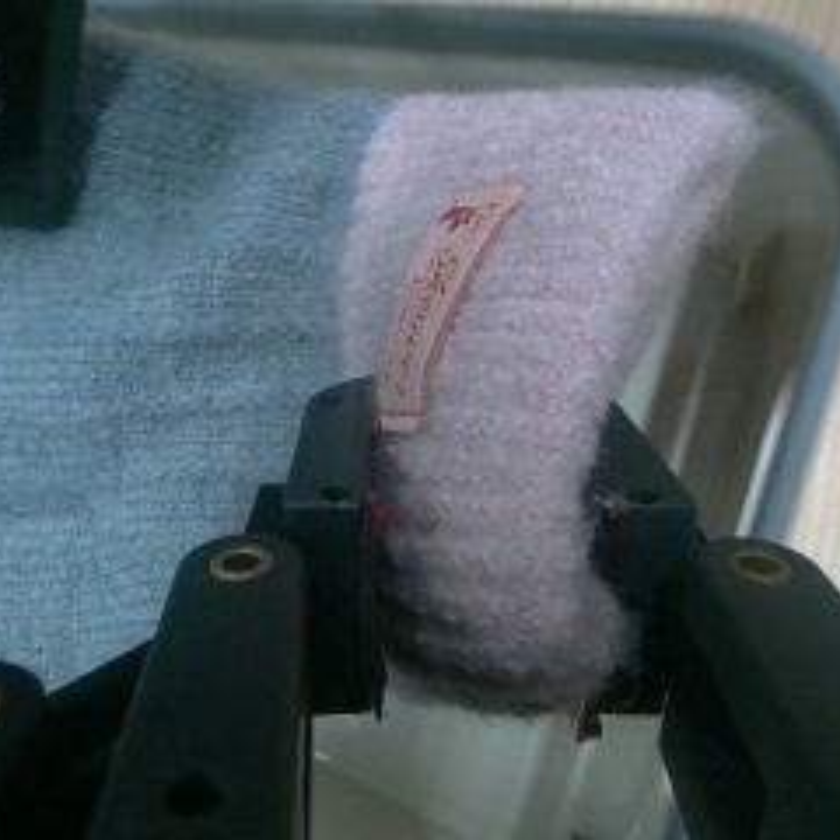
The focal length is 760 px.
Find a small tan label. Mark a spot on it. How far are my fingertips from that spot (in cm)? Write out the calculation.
Where the fingertips would meet: at (449, 471), depth ≈ 11.4 cm
Small tan label: at (442, 306), depth ≈ 9.4 cm
Forward = object depth − fingertip depth = 9.4 − 11.4 = -2.0 cm
Right of the fingertips ≈ -0.2 cm
Down from the fingertips ≈ -2.2 cm
Straight-line distance = √(forward² + right² + down²) = √((-2.0)² + (-0.2)² + (-2.2)²) = 3.0 cm
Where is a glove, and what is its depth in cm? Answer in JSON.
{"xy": [43, 369], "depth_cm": 12.5}
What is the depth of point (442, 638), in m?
0.084
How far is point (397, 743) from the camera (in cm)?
21.7
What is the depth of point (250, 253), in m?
0.131
